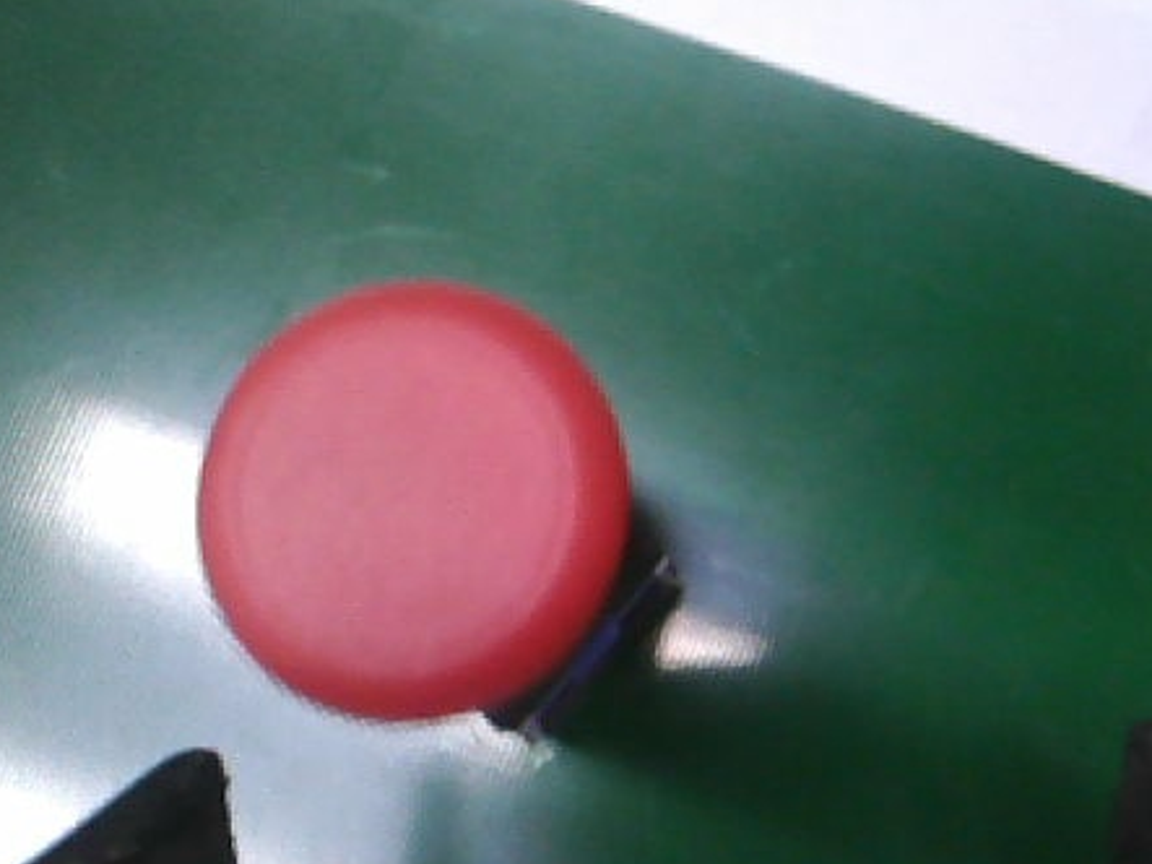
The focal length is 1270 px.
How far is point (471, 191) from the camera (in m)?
0.187
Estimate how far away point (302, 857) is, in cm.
17.3
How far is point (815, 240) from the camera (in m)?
0.185
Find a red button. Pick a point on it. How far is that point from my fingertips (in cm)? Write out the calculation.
Where the fingertips would meet: at (691, 837), depth: about 11.7 cm
Red button: at (412, 506), depth: about 8.7 cm
Ahead = object depth - fingertip depth = 8.7 - 11.7 = -3.0 cm
Right of the fingertips: about -1.9 cm
Down from the fingertips: about -3.1 cm
Straight-line distance = sqrt(ahead^2 + right^2 + down^2) = sqrt((-3.0)^2 + (-1.9)^2 + (-3.1)^2) = 4.7 cm
